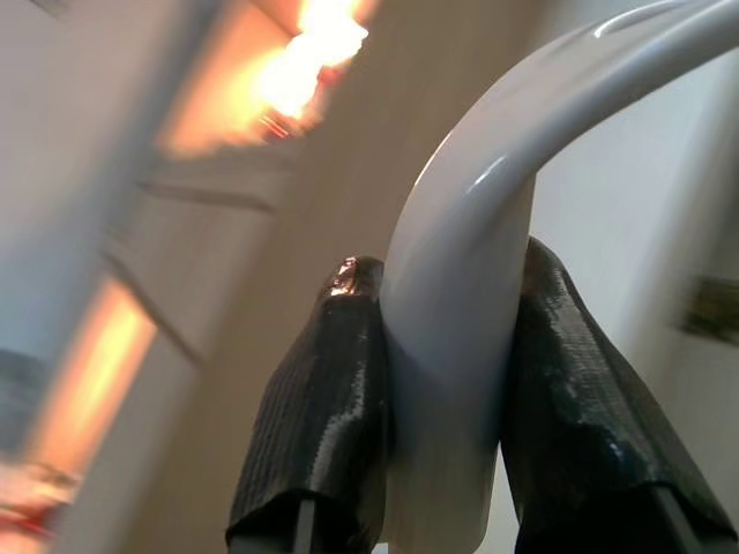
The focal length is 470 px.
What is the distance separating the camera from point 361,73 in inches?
34.94

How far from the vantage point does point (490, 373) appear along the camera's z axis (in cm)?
6.7

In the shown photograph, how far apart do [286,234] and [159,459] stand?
456 millimetres

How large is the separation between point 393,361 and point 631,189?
0.920 metres

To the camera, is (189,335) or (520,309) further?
(189,335)

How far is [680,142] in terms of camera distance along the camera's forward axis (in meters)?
0.829

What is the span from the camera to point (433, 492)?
0.255ft

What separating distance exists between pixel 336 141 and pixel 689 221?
665 mm

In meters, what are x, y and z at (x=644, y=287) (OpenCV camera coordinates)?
(0.473, 0.031, 0.805)

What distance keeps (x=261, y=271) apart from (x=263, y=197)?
0.437 feet

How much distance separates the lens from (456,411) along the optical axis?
7.0 cm

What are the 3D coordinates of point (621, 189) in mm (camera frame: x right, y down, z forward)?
(459, -147, 853)

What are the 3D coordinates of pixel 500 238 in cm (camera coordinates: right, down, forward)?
(1.7, -0.4, 6.0)

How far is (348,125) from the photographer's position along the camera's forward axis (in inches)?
35.24

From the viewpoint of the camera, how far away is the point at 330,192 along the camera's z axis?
90.2cm

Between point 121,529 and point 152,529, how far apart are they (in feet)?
0.171

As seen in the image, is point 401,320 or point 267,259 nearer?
point 401,320

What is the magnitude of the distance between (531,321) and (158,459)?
0.909 meters

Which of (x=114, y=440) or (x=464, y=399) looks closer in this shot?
(x=464, y=399)

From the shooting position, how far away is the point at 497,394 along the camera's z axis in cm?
6.9

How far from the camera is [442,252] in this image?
6.0 cm
